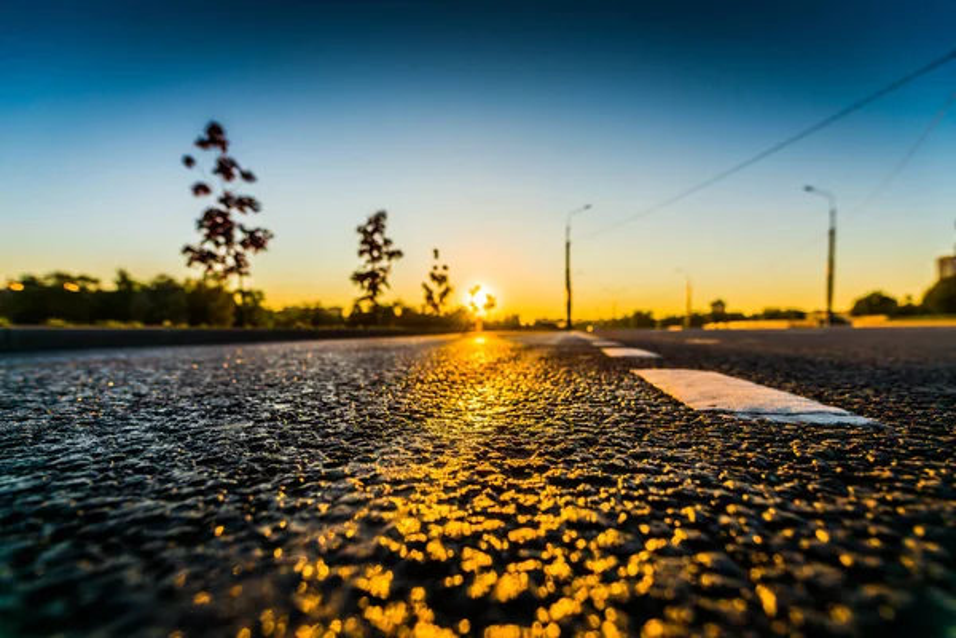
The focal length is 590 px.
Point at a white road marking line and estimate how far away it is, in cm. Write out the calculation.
Location: (746, 397)
Endpoints: (634, 372), (873, 423)
Size in the image = √((873 - 634)² + (423 - 372)²) = 244 px
Real size ≈ 33.0 cm
Depth = focal length × real size / size in the image = 590 × 33.0 / 244 = 79.8 cm
